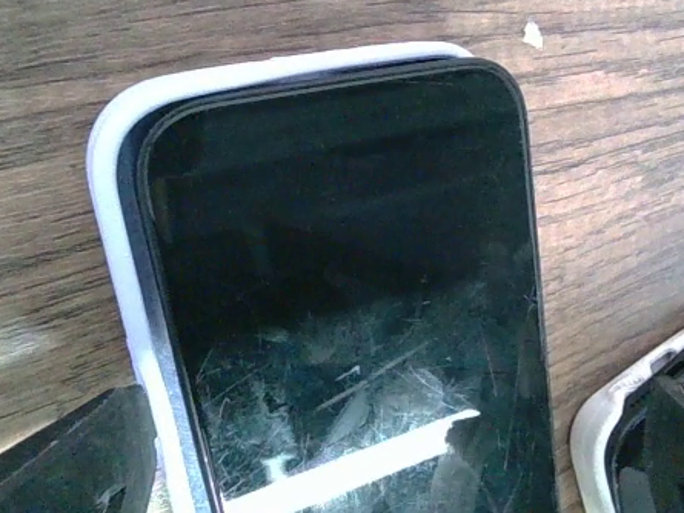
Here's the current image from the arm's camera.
Query: To slip past the white case near [598, 415] without contact, should the gripper travel along the right or left part of the frame?
[A] right
[B] left
Result: B
Query: Does the right half of the photo contain less or more of the white case near [598, 415] than the left half?
[A] less
[B] more
Result: B
